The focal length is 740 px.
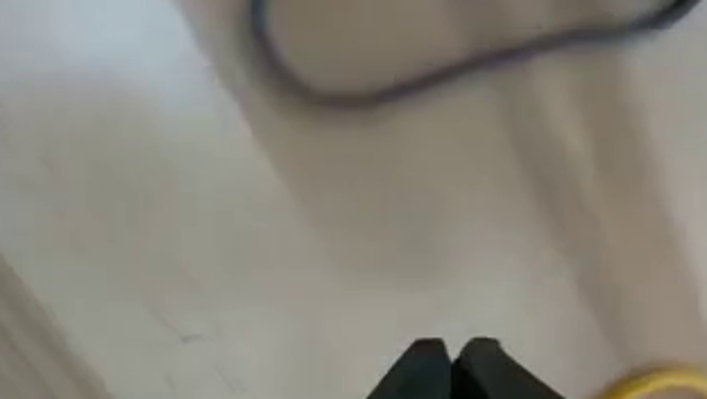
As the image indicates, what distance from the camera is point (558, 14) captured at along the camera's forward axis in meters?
0.114

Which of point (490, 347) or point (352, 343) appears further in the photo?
point (352, 343)

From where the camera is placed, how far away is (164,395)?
0.128m

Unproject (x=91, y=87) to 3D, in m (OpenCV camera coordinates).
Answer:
(-0.039, -0.016, 0.112)

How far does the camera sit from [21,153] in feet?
0.375

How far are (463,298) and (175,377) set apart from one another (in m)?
0.052

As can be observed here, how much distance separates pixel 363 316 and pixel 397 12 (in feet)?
0.165

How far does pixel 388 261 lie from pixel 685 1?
6.2 centimetres

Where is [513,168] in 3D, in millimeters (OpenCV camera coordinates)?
(26, -5, 121)

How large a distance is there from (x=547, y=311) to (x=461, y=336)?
1.6 cm

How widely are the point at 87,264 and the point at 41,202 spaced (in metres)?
0.012

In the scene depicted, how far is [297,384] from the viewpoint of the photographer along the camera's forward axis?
0.129 m

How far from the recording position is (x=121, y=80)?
112 mm

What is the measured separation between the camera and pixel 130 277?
0.121 meters

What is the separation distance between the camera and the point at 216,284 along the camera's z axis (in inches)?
4.83

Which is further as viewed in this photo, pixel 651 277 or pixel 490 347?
pixel 651 277

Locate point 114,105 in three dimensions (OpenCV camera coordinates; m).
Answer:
(-0.036, -0.014, 0.113)

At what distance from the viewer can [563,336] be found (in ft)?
0.428

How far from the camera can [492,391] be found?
0.084 m

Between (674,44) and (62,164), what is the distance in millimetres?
97
